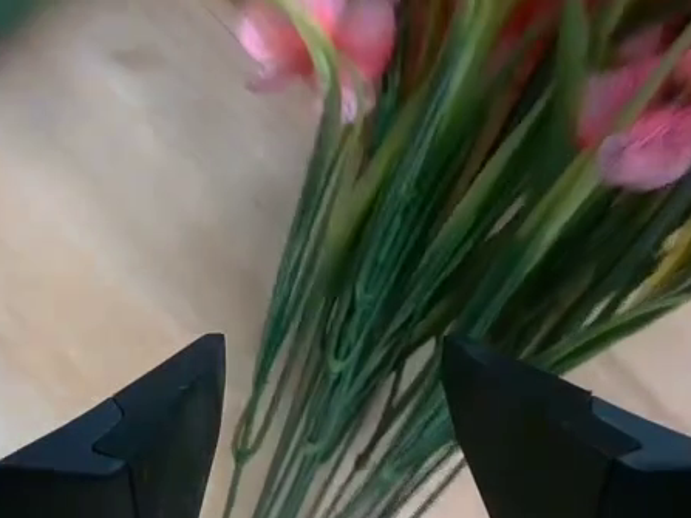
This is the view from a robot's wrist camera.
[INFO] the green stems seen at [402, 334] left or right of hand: right
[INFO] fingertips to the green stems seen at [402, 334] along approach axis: 3.3 cm
